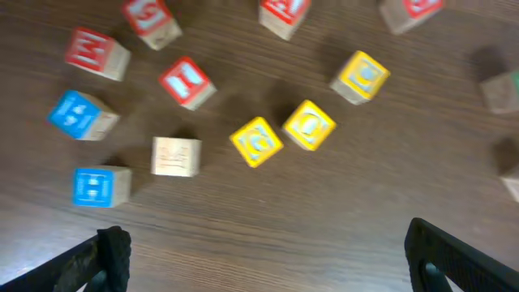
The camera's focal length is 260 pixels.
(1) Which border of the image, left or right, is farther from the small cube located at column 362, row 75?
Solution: left
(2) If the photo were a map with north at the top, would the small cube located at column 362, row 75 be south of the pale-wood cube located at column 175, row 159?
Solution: no
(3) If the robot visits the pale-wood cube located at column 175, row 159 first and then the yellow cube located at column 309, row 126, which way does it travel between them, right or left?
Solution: right
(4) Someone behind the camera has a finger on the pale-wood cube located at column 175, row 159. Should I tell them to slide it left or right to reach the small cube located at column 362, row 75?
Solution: right
